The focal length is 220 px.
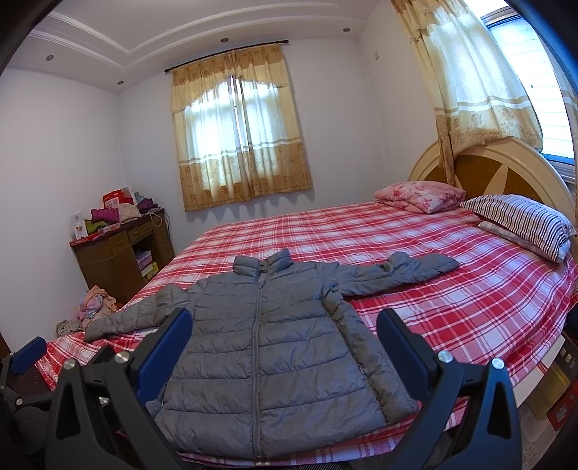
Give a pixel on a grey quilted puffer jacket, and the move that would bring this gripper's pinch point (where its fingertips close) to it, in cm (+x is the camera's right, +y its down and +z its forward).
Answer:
[267, 347], offset (-2.7, 15.1, 25.4)

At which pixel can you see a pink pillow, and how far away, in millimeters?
(421,195), 1062 millimeters

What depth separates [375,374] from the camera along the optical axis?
28.2 centimetres

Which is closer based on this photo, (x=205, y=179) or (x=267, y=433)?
(x=267, y=433)

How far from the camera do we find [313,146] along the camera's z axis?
2186 millimetres

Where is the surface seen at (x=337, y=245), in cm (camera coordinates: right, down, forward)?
(21.9, -0.7, 84.2)

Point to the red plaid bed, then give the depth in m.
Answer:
(452,289), 0.422 m

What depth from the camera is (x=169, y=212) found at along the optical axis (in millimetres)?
2379

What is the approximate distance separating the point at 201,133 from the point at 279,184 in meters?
1.058

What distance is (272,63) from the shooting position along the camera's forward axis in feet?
6.118

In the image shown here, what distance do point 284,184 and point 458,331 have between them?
2158mm

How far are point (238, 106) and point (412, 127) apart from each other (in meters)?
1.759

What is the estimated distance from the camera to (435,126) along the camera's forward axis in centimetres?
117.7

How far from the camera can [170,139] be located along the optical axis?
2.128 metres

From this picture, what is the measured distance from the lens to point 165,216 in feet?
7.803

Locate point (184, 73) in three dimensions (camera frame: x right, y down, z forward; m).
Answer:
(-1.168, -2.077, 1.848)

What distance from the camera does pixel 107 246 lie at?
1379 mm

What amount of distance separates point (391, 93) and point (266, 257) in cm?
206.0

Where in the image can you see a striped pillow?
[520,221]

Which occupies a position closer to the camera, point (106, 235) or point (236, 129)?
point (106, 235)
